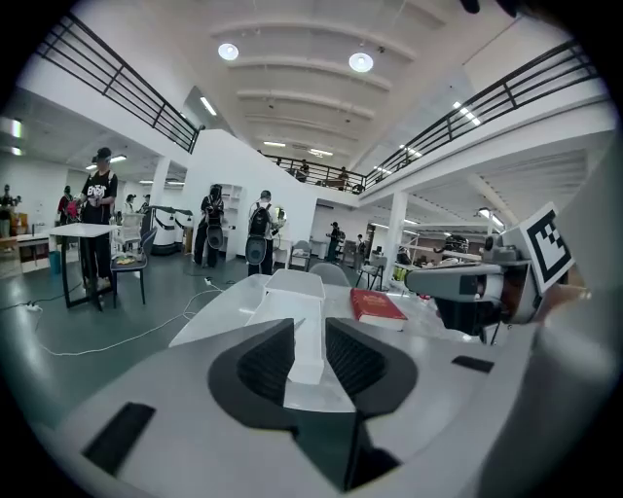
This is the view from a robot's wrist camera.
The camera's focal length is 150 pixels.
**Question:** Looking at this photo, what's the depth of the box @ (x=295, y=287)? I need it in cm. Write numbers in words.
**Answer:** Forty-eight centimetres.

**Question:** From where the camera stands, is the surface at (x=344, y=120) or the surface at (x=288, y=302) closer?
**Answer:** The surface at (x=288, y=302).

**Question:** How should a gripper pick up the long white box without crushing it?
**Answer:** Grip its sides gently and evenly.

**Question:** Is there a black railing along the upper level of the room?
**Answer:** Yes, there is.

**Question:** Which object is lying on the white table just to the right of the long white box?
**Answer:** The red book is lying on the table next to the white box.

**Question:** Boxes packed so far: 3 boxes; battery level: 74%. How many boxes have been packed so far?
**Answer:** 3 boxes

